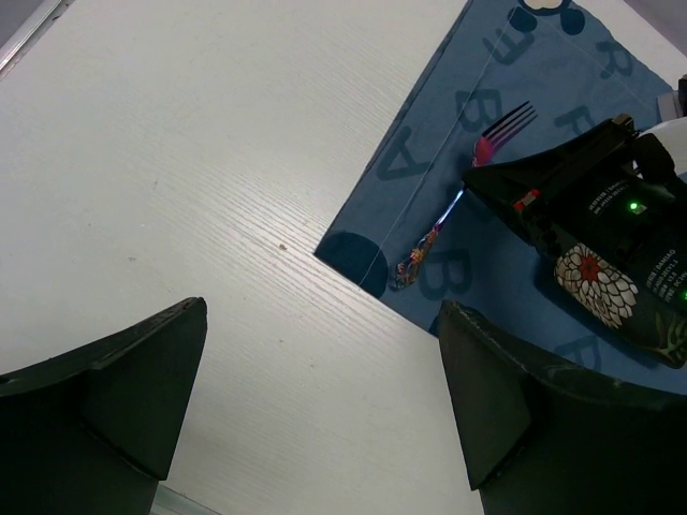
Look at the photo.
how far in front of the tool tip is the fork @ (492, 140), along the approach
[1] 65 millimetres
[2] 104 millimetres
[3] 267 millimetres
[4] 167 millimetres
3

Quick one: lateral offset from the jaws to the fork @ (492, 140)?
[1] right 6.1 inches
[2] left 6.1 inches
1

